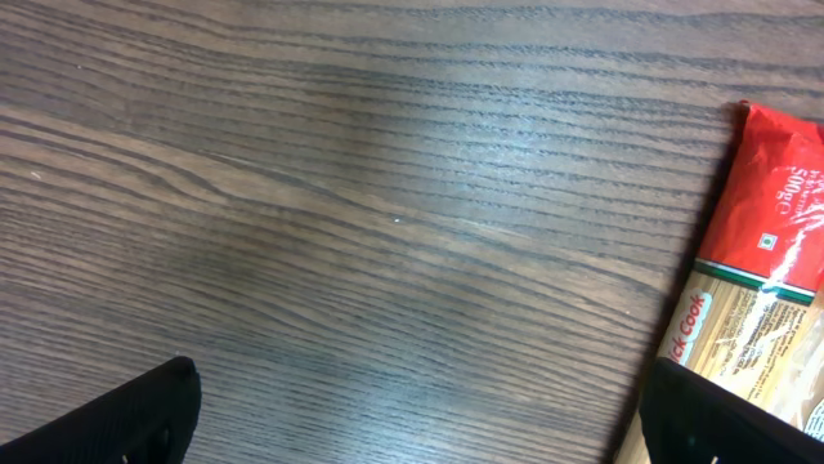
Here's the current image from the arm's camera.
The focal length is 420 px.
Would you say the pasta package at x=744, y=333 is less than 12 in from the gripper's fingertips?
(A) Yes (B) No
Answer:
A
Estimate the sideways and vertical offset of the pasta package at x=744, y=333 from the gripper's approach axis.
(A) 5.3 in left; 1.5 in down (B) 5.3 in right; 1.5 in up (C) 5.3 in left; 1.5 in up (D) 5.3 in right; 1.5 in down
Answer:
D
